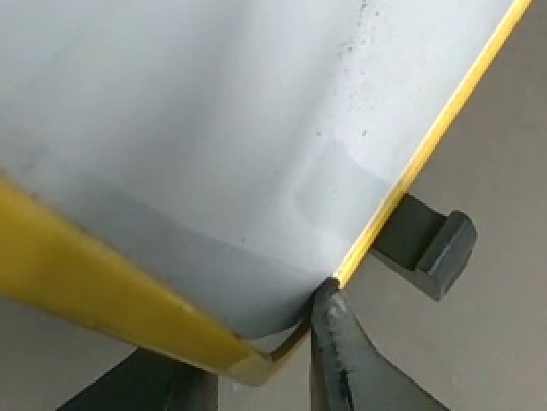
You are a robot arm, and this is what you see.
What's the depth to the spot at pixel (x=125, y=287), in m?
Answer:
0.085 m
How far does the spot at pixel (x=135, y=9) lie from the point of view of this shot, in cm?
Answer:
7.6 cm
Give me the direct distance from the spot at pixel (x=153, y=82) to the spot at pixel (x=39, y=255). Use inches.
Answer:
0.9 in
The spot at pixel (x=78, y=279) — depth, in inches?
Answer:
3.0 in
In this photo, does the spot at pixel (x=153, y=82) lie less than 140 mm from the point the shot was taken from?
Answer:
Yep
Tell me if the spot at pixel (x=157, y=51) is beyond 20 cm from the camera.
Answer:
Nope
